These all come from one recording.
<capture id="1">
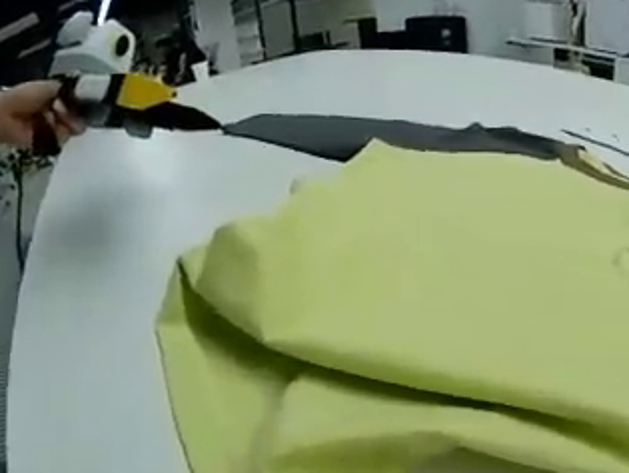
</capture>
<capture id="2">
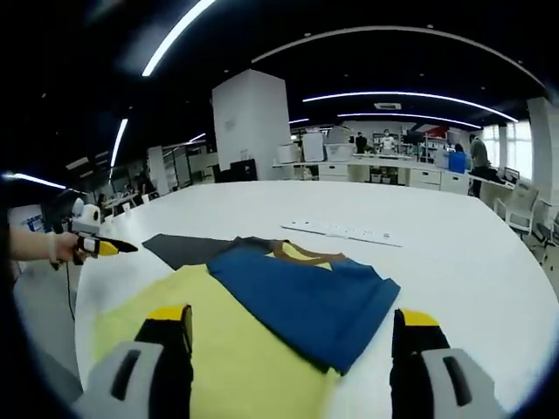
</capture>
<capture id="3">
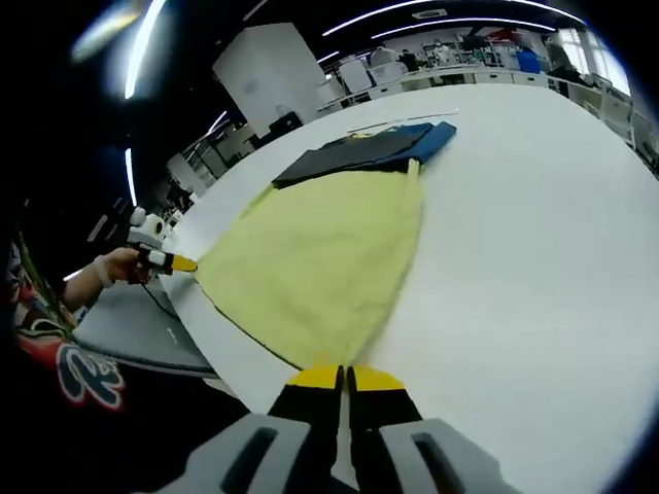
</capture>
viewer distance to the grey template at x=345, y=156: 33.4 centimetres.
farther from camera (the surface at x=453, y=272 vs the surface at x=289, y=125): The surface at x=289, y=125.
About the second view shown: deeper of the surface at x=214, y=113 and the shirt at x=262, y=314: The surface at x=214, y=113.
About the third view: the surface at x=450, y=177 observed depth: 19.6 centimetres.
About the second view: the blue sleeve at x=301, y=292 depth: 22.9 centimetres.
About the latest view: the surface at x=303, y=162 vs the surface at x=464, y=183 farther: The surface at x=303, y=162.
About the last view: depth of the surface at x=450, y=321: 11.0 centimetres.
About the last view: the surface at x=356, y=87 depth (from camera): 182.0 centimetres.
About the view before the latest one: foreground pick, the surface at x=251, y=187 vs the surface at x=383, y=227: The surface at x=383, y=227.
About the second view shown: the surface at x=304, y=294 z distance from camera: 22.5 centimetres.
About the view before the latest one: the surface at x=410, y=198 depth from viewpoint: 59.7 centimetres.
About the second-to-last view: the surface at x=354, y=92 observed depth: 360.0 centimetres.
